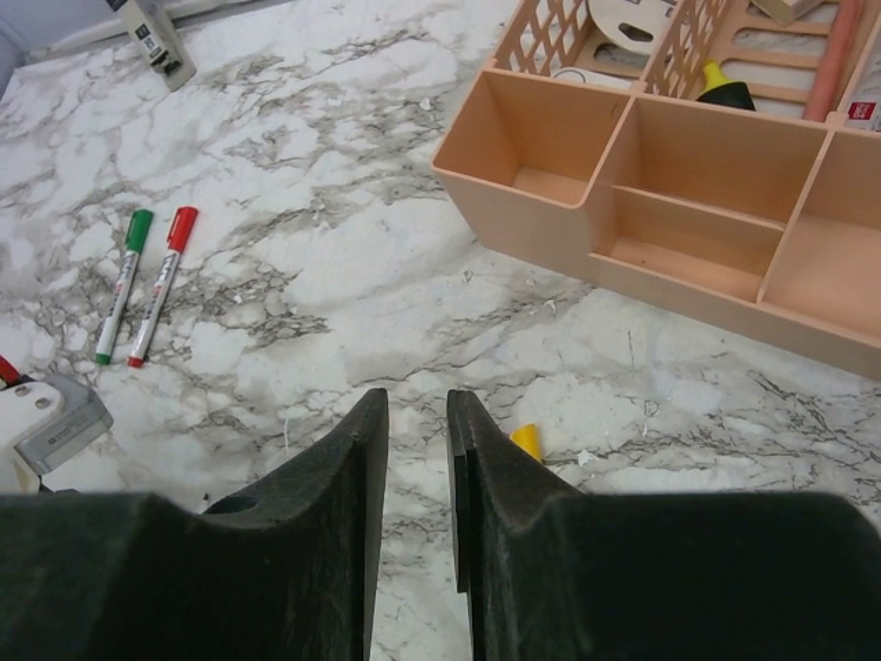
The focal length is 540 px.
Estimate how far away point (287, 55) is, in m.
0.487
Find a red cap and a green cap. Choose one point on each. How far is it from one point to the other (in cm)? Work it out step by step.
Red cap: at (185, 219), depth ~ 45.2 cm
Green cap: at (135, 237), depth ~ 46.8 cm
Offset across the image ~ 5.3 cm
Depth offset = 46.8 - 45.2 = 1.6 cm
Straight-line distance = sqrt(offset across the image**2 + depth offset**2) = sqrt(5.3**2 + 1.6**2) = 5.5 cm
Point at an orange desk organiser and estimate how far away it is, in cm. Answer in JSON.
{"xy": [733, 219], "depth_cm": 24.0}
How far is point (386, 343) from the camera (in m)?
0.355
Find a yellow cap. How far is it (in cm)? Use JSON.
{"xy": [717, 79], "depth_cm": 31.0}
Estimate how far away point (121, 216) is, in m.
0.499
